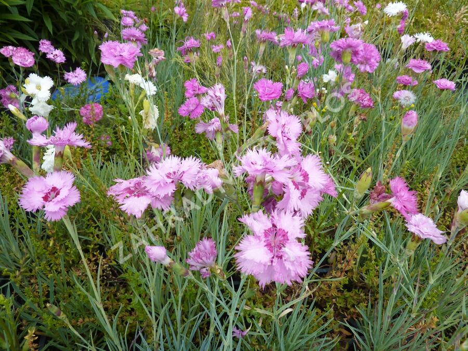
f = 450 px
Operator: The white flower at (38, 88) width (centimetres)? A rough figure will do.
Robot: Somewhere near 3 centimetres.
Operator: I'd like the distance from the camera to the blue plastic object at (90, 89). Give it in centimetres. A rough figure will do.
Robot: The depth is 71 centimetres.
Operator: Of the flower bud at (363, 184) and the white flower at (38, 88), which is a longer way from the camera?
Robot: My answer is the white flower.
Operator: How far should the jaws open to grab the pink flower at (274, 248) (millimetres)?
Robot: The pink flower at (274, 248): about 44 millimetres.
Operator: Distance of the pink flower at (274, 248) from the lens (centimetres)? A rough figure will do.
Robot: About 25 centimetres.
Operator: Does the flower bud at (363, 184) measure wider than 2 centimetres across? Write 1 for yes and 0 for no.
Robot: 0
